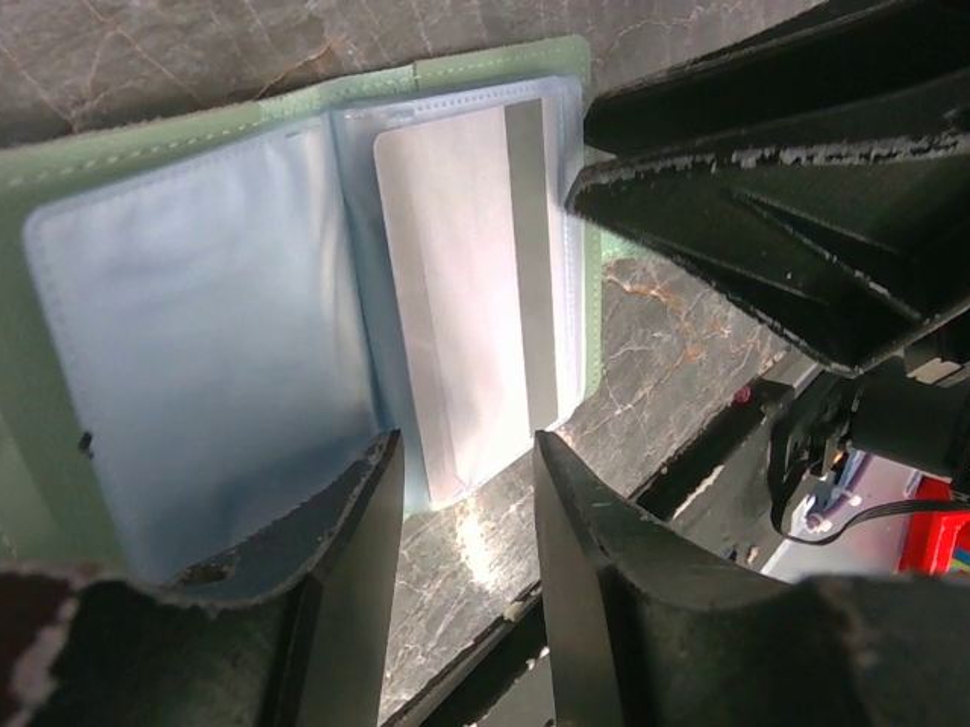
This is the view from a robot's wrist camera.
In this wrist-cam shot, is the grey-green bifold card holder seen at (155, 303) right of the fingers? Write 1 for yes and 0 for no. Answer: 0
